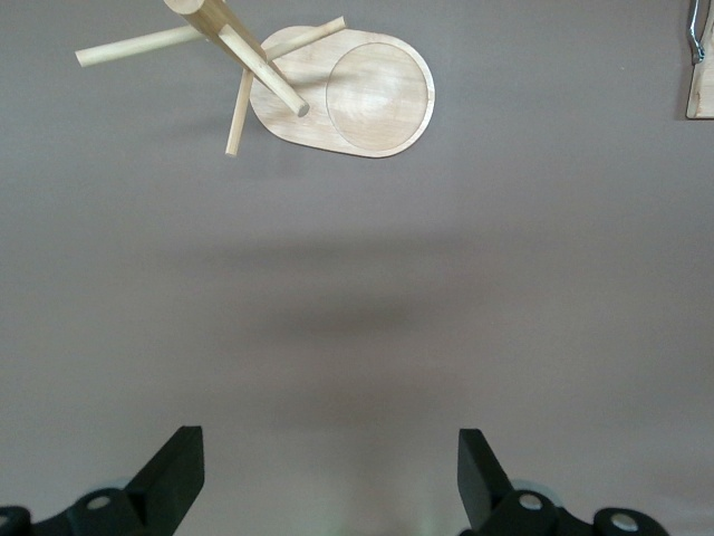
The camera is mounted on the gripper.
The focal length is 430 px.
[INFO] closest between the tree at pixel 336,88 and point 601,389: the tree at pixel 336,88
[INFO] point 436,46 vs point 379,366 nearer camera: point 436,46
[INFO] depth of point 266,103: 19.8 inches
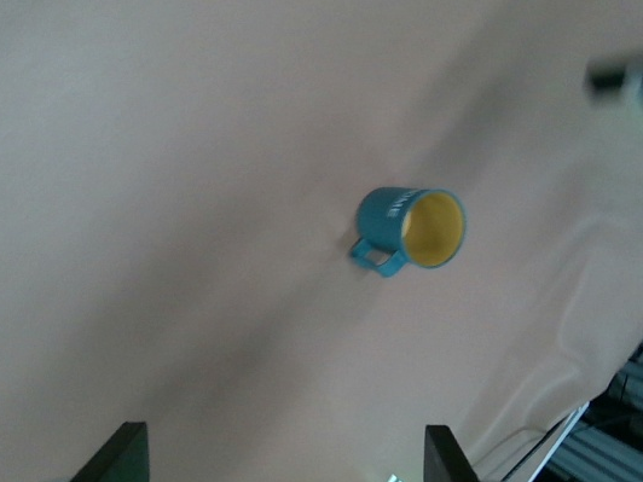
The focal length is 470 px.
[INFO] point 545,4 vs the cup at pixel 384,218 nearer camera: the cup at pixel 384,218
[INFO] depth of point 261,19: 18.0 inches
